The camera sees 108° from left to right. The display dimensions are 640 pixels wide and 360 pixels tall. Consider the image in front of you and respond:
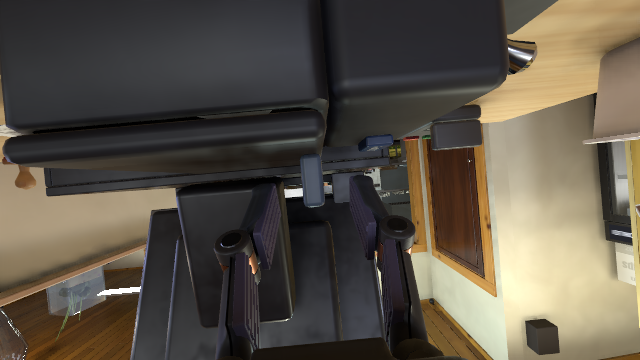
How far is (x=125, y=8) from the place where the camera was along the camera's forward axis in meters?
0.08

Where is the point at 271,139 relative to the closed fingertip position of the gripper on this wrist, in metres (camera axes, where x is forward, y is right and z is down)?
(-0.050, -0.015, -0.031)

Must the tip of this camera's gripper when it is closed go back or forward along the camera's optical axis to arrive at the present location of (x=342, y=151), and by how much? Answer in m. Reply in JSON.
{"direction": "forward", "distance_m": 0.139}

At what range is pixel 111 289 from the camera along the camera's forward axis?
4821 mm

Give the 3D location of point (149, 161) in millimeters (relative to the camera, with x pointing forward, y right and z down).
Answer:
(103, -75, -8)

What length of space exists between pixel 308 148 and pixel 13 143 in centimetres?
10.6

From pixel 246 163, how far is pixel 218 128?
0.07 m

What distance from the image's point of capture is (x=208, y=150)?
88mm

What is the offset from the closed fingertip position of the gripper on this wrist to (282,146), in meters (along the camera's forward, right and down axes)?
(-0.041, -0.012, -0.030)

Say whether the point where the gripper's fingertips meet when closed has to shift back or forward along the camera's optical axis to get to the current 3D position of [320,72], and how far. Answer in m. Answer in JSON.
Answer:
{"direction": "back", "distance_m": 0.049}

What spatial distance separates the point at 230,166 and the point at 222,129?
0.294 feet

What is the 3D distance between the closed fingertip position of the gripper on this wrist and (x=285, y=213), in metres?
0.20

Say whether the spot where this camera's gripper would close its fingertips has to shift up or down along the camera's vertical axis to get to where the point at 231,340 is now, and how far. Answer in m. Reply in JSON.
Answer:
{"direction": "down", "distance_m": 0.032}

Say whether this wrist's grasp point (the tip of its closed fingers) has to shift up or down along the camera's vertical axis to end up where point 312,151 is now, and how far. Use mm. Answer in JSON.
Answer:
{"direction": "up", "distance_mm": 31}

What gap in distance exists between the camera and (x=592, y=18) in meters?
0.20

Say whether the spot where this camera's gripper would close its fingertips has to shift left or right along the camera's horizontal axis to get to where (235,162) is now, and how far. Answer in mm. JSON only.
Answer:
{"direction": "left", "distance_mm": 48}

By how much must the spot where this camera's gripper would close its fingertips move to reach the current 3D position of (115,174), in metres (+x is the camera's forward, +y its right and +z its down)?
(0.136, -0.233, -0.023)

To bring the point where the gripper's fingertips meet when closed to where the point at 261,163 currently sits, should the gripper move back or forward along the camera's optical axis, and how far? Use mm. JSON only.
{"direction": "forward", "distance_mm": 31}

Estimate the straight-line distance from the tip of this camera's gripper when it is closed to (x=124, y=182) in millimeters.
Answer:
261

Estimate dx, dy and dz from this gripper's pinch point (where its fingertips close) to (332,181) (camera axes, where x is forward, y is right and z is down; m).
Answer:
(0.296, 0.026, -0.014)
